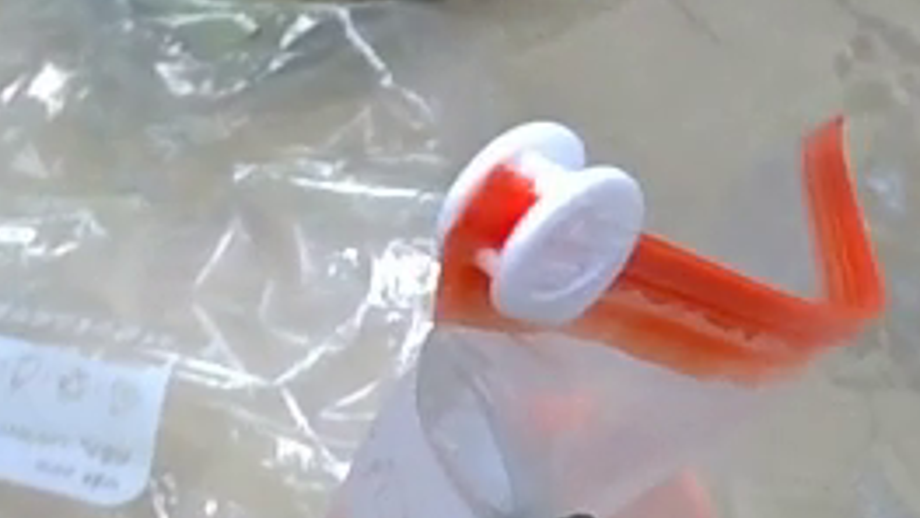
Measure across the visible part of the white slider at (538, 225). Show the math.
True span ≈ 1.3 cm
Edges: (491, 287), (584, 165)
Apparent span = √((584 - 491)² + (287 - 165)²) = 153 px
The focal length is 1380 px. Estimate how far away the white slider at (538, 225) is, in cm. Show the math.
Depth = focal length × true span / apparent span = 1380 × 1.3 / 153 = 11.7 cm
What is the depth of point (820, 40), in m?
0.57
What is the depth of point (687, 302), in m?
0.15
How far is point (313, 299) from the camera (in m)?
0.51
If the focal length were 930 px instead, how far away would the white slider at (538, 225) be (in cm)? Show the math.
Depth = focal length × true span / apparent span = 930 × 1.3 / 153 = 7.9 cm
